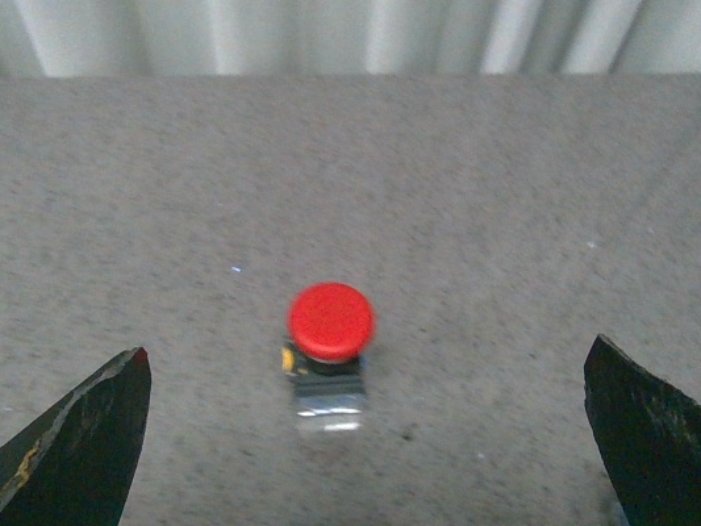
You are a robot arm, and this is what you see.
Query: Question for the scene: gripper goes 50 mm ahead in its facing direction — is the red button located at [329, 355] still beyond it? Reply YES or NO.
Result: YES
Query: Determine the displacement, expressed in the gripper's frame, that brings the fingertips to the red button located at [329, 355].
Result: 1 mm to the left, 75 mm down, 87 mm forward
